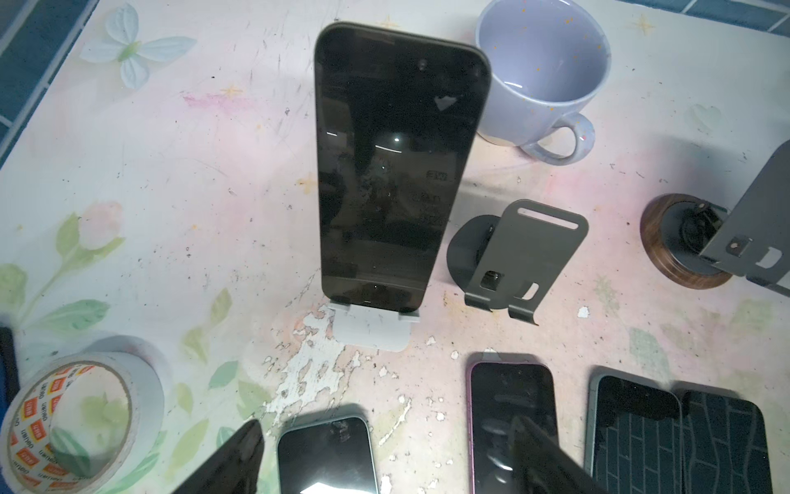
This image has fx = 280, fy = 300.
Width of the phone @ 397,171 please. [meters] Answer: I'd say 0.070 m.
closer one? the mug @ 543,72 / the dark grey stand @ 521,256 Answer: The dark grey stand, it seems.
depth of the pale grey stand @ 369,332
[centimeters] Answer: Roughly 23.6 cm.
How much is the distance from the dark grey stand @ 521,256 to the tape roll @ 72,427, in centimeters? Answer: It's about 36.6 cm.
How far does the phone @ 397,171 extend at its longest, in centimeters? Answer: I make the phone @ 397,171 about 14.5 cm.
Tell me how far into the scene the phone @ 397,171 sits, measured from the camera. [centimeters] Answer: The camera is 13.4 cm from the phone @ 397,171.
